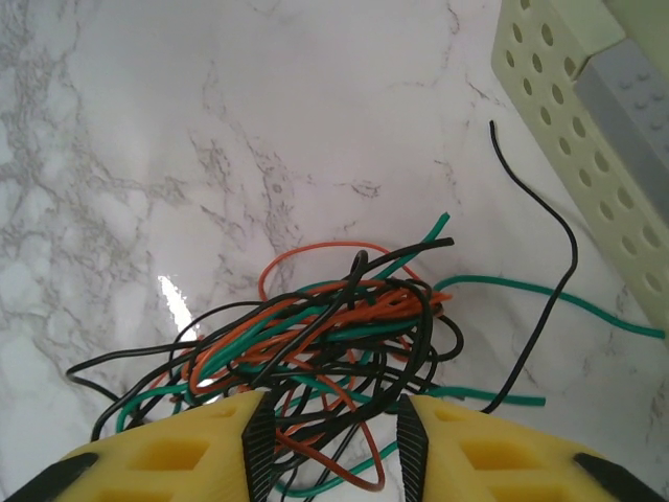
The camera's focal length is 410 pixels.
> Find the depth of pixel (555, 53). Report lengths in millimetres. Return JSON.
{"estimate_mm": 134}
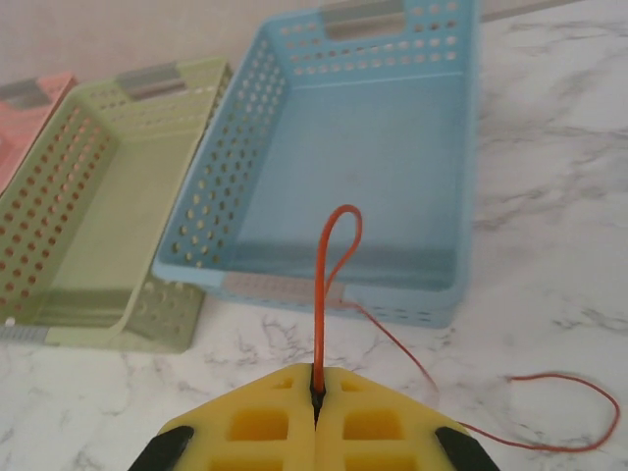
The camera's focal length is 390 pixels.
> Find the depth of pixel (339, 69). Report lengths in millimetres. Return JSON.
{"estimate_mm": 415}
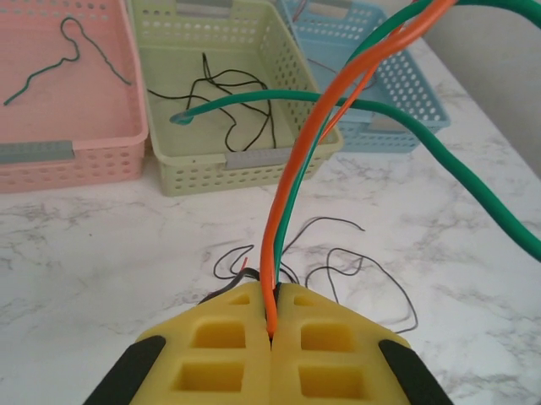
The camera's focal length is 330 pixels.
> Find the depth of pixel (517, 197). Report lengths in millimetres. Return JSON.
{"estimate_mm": 564}
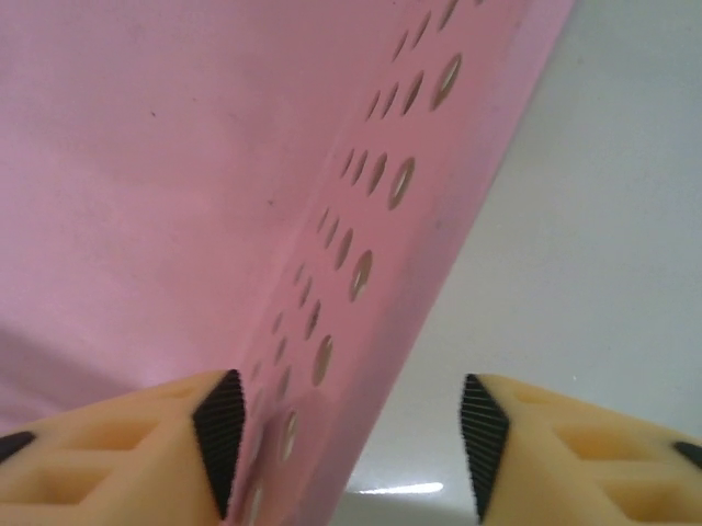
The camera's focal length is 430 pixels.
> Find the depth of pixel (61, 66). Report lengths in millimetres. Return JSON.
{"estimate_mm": 113}
